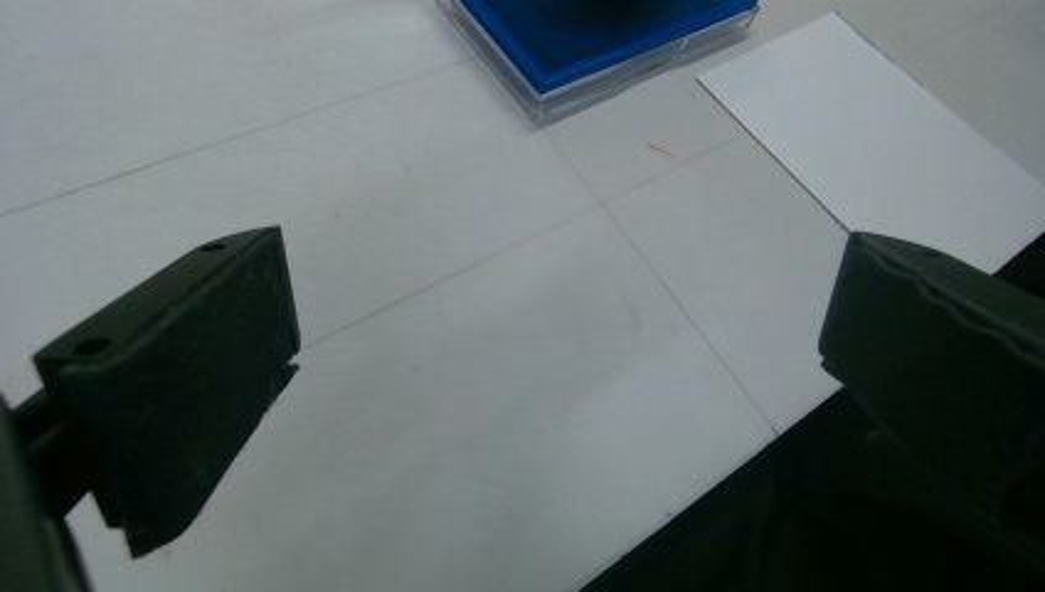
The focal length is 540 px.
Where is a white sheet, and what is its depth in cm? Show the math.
Pixel: (871, 141)
Endpoints: (754, 49), (1007, 257)
Apparent size = sqrt((1007 - 754)^2 + (257 - 49)^2) = 328 px
True size ≈ 14.8 cm
Depth = focal length * true size / apparent size = 540 * 14.8 / 328 = 24.4 cm
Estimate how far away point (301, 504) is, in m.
0.155
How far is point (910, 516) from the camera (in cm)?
17.6
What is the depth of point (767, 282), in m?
0.210
